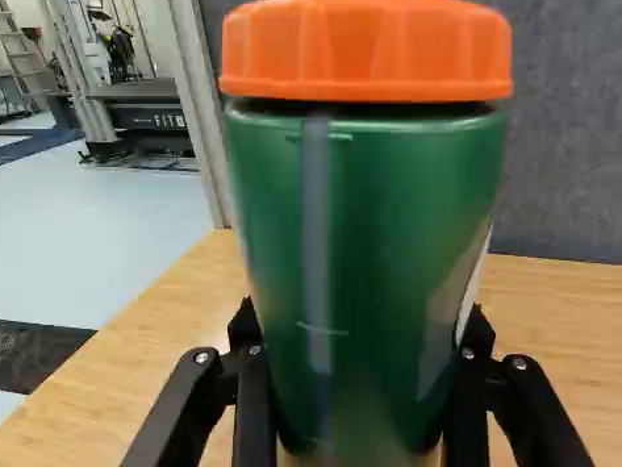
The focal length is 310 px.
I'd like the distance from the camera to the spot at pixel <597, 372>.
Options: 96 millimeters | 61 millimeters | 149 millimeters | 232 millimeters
232 millimeters
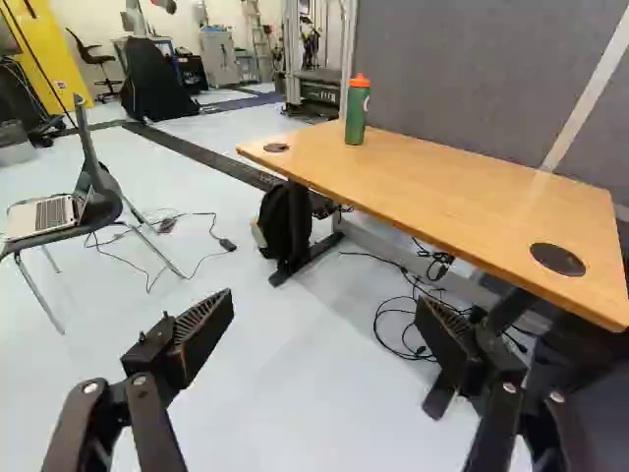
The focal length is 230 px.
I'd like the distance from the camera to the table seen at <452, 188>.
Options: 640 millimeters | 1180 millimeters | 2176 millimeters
640 millimeters
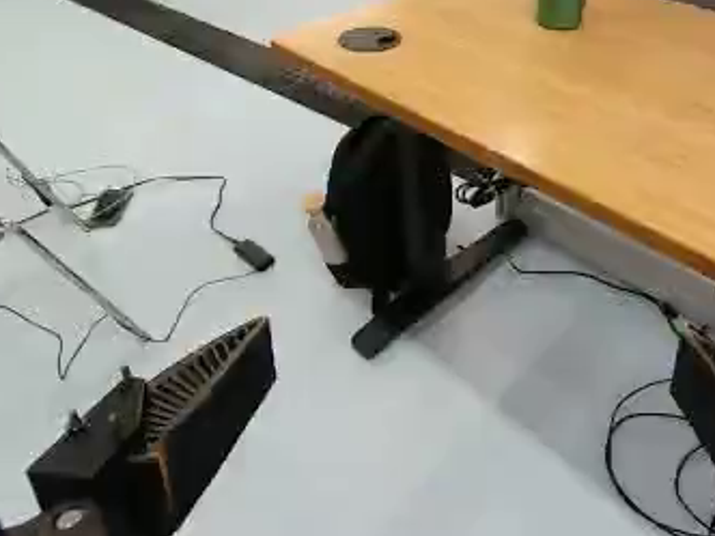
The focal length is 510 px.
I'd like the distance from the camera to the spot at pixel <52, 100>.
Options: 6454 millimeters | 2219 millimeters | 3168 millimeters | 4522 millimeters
2219 millimeters
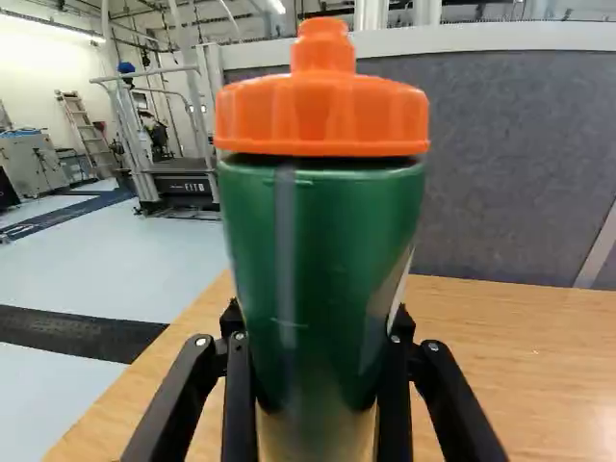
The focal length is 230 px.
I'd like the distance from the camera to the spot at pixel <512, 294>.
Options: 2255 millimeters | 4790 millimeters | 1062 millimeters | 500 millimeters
500 millimeters
